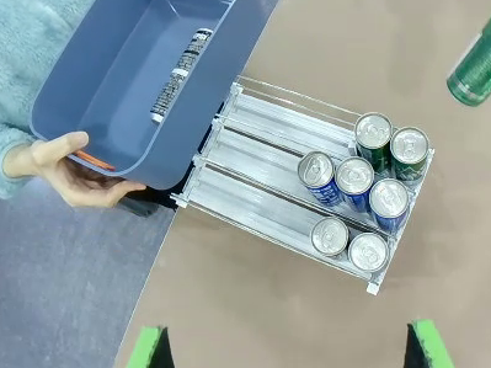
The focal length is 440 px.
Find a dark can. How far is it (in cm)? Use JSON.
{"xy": [355, 175], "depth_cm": 57.0}
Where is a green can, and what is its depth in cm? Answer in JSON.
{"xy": [483, 68], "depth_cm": 41.5}
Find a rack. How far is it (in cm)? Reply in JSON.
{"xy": [243, 181], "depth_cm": 75.5}
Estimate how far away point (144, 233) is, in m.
1.787
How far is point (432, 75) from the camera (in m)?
0.724
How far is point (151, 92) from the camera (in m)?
0.601
